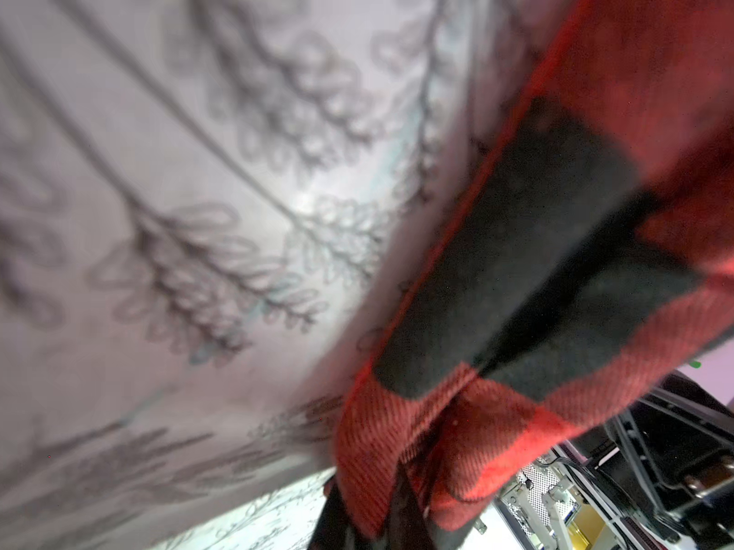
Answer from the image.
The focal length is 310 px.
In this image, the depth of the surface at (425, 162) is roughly 35 mm.
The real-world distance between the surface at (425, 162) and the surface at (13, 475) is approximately 56 mm.
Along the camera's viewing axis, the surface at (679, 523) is 186 mm out.
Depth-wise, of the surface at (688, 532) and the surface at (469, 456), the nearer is the surface at (469, 456).
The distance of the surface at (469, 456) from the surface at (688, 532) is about 237 mm.
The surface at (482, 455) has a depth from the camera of 70 mm.
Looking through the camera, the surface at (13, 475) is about 34 mm away.
